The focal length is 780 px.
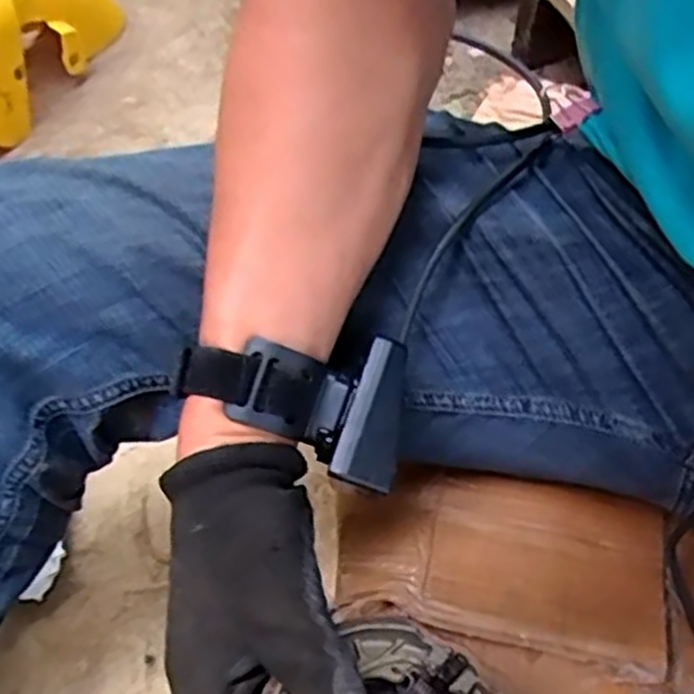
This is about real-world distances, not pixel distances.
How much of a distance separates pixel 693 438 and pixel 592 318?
74 millimetres

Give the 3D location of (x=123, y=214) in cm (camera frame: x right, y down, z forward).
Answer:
(-10.1, -5.6, 38.3)

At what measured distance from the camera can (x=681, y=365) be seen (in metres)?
0.349

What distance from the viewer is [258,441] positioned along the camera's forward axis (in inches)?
12.74

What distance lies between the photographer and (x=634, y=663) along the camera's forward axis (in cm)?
38.0

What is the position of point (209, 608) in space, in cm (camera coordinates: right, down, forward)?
(-5.4, 10.4, 29.8)

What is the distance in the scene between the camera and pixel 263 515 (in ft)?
1.009

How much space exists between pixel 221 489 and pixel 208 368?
0.050 metres

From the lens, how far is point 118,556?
65.7 cm

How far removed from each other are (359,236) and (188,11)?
2.756 feet

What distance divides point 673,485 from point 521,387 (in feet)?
0.300

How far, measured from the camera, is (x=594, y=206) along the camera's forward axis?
383 mm

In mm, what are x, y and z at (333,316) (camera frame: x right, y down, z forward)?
(-5, -10, 346)

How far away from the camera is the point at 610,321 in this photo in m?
0.365

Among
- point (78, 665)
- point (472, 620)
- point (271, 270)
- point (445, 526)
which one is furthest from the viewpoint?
point (78, 665)

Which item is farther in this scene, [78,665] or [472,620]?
[78,665]

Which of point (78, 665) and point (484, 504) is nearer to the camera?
point (484, 504)

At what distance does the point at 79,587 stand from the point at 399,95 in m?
0.490

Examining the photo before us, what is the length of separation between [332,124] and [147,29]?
2.687 ft

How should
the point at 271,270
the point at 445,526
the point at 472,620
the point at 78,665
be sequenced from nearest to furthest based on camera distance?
1. the point at 271,270
2. the point at 472,620
3. the point at 445,526
4. the point at 78,665

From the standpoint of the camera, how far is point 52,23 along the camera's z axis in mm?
962

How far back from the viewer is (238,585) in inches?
11.70
